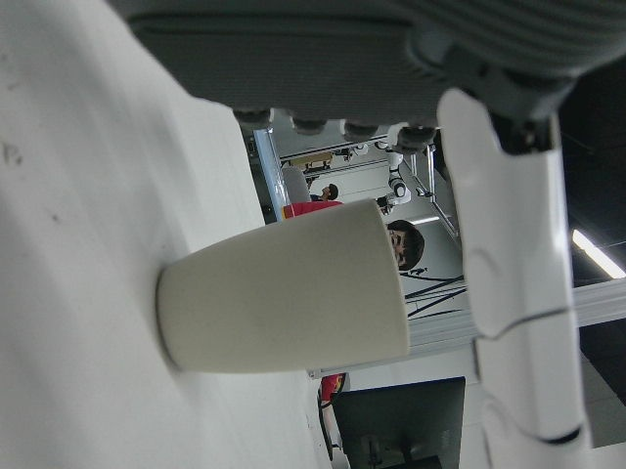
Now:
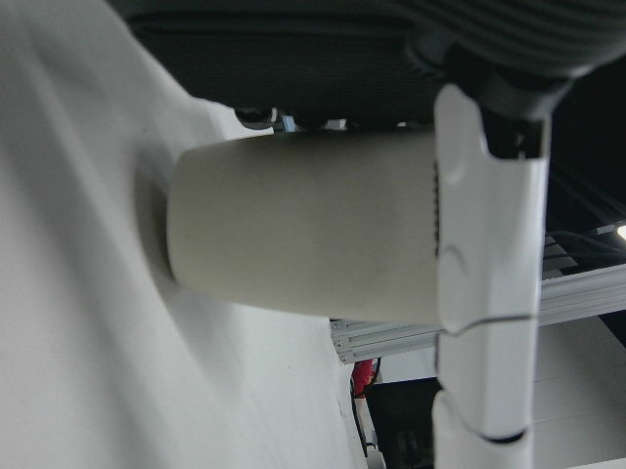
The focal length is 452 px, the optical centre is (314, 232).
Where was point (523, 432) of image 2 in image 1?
on the gripper
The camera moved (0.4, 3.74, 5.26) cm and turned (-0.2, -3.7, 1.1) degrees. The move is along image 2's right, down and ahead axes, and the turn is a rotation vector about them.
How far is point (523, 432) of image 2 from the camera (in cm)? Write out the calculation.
In image 1: it moves with the camera, so can't triangulate
Estimated depth ~ 9.3 cm
